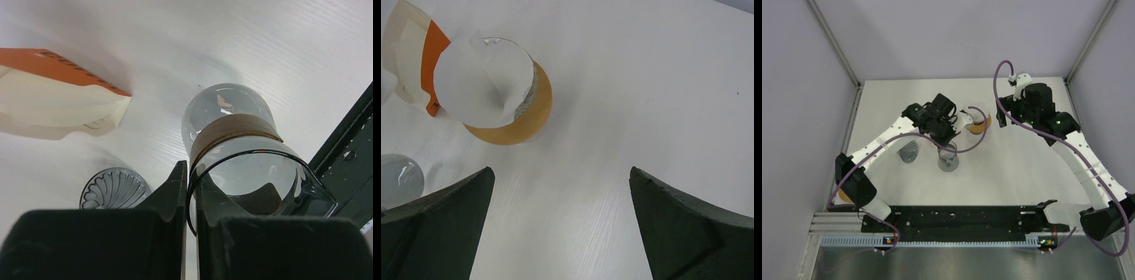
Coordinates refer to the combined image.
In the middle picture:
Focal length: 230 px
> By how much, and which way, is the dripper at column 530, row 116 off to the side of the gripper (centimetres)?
4.1 to the left
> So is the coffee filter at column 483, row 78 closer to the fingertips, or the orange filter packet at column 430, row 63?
coffee filter
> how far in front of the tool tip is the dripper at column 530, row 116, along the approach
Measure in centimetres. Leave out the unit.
12.1
